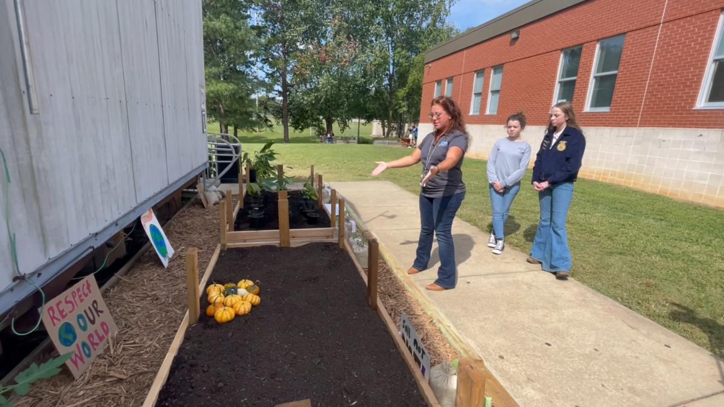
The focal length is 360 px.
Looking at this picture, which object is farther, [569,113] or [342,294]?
[569,113]

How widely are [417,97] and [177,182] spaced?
27.1 m

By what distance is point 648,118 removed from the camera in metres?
8.13

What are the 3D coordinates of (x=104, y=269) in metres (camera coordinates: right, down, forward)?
(-2.44, 0.62, 3.37)

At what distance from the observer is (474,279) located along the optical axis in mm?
3627

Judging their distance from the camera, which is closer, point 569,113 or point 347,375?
point 347,375

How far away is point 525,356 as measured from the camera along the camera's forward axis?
8.07 feet

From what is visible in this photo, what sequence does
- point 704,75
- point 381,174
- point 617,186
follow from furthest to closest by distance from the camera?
1. point 381,174
2. point 617,186
3. point 704,75

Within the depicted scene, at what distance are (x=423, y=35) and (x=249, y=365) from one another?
3444cm

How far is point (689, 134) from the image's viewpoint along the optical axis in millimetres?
7250

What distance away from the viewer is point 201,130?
6188 millimetres

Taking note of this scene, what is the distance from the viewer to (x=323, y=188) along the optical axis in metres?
6.84

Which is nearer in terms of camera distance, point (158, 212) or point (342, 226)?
point (342, 226)

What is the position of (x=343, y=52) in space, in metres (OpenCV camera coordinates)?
(-1.55, -12.74, 29.97)

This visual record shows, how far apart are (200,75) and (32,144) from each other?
16.2ft

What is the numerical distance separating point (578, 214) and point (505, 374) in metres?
4.97

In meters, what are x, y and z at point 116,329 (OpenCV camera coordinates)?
(-1.70, 0.87, 2.46)

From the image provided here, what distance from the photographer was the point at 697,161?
7.11m

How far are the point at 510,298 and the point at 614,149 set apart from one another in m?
7.91

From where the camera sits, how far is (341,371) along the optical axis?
6.77ft

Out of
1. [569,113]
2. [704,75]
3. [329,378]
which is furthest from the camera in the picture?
[704,75]

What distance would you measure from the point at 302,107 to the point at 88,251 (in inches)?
1294

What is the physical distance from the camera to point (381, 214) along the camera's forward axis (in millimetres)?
6059
